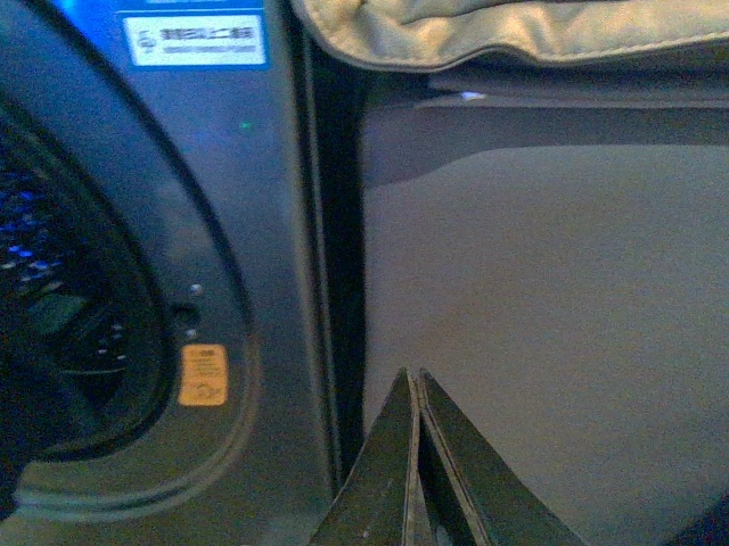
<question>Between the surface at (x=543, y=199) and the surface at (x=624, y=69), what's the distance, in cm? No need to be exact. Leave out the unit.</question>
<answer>7</answer>
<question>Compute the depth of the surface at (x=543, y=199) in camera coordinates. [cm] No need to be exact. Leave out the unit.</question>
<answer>25</answer>
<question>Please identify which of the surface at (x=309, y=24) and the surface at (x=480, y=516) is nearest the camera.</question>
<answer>surface at (x=480, y=516)</answer>
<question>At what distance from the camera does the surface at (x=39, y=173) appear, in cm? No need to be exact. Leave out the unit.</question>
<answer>26</answer>
